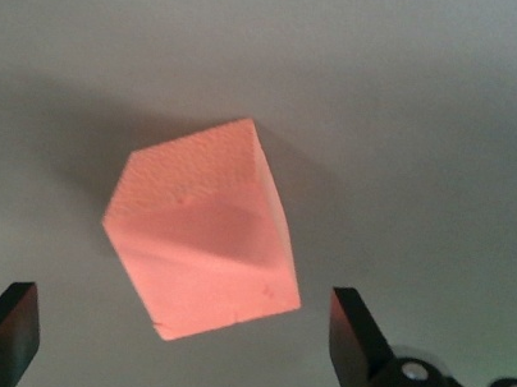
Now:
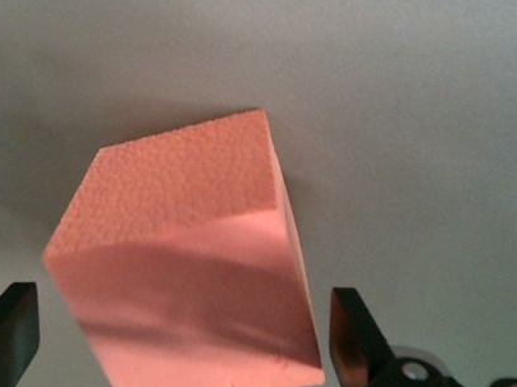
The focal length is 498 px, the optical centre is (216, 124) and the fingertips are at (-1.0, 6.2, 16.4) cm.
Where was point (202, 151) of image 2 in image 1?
[207, 149]
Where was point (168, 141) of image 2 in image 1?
[182, 143]
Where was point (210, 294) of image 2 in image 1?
[217, 244]
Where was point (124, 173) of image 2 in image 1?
[152, 167]
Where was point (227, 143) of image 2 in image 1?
[224, 143]
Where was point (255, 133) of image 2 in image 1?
[245, 135]
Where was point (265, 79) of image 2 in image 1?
[251, 96]
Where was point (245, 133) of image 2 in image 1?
[237, 135]
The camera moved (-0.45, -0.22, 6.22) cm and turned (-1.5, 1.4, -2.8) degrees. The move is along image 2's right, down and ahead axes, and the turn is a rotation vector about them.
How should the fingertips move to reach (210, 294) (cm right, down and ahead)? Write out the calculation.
Match in image 1: (217, 244)
Lens distortion: small
With the camera's turn undone = (217, 244) rotated by (1.5, -1.4, 2.8) degrees = (199, 230)
Parallax in y = 230 - 294 = -64 px
Pixels from centre = 230 - 124 = 106 px
Depth = (focal length * move down - pixels from centre * move ahead) / parallax = (498 * (-0.22) - 106 * 6.22) / (-64) = (-109.56 - 659.32) / (-64) = -768.88 / (-64) = 12.0 cm
Right of the camera = (x - centre x) * depth / focal length = (210 - 216) * 12.0 / 498 = -0.1 cm
Down from the camera = (y - centre y) * depth / focal length = (294 - 124) * 12.0 / 498 = 4.1 cm
Offset = (right, down, depth) - fingertips = (-0.1, 4.1, 12.0) - (-1.0, 6.2, 16.4) = (0.9, -2.1, -4.4) cm
Between the fingers? no
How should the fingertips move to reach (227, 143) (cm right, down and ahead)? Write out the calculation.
Match in image 1: (224, 143)
Lens distortion: small, but the point shifts too little to triangulate reliably
Depth by eye ≈ 14.5 cm
Right of the camera = (x - centre x) * depth / focal length = (227 - 216) * 14.5 / 498 = 0.3 cm
Down from the camera = (y - centre y) * depth / focal length = (143 - 124) * 14.5 / 498 = 0.6 cm
Offset = (right, down, depth) - fingertips = (0.3, 0.6, 14.5) - (-1.0, 6.2, 16.4) = (1.3, -5.6, -1.9) cm
Between the fingers? no
